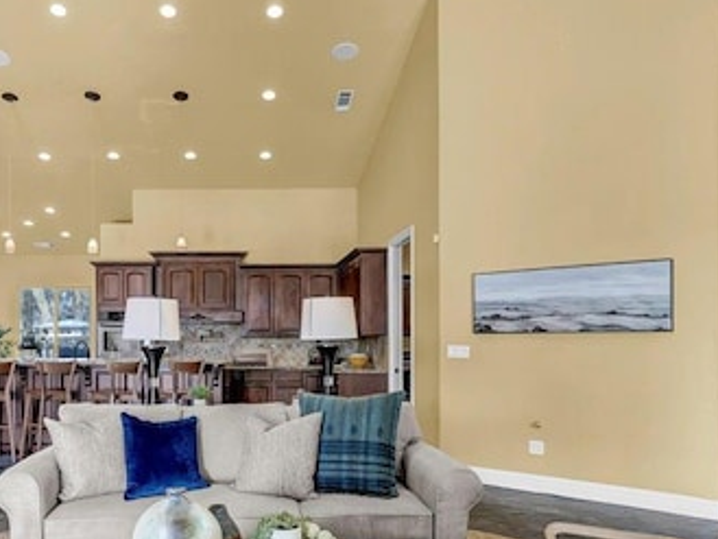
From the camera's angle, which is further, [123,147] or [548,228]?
[123,147]

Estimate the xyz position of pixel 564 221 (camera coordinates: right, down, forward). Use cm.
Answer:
(159, -35, 539)

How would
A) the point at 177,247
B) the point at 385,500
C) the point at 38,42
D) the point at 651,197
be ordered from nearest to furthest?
the point at 385,500 < the point at 651,197 < the point at 38,42 < the point at 177,247

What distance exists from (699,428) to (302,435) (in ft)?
11.1

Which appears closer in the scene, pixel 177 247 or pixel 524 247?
pixel 524 247

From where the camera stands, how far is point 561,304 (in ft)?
17.3

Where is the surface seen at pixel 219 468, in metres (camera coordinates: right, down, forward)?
(-0.74, 1.06, 3.00)

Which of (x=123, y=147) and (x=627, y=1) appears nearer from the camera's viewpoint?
(x=627, y=1)

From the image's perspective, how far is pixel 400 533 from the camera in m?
2.70

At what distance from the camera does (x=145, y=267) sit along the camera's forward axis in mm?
8491

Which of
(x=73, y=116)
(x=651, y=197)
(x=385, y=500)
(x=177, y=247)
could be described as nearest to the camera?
(x=385, y=500)

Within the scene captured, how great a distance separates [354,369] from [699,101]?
4139mm

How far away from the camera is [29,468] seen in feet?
8.03

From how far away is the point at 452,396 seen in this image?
551 centimetres

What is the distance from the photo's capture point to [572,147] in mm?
5421

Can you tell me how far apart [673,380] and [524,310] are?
1152 millimetres

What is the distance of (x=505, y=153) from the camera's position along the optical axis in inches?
221

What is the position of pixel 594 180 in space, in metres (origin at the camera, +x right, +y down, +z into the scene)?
(1.78, -0.66, 5.33)

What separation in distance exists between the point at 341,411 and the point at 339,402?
3.4 inches

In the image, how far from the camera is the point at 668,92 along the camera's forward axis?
17.2 feet

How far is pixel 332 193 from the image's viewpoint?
31.3ft

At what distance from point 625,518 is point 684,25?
3659 millimetres

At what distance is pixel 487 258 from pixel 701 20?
7.21ft
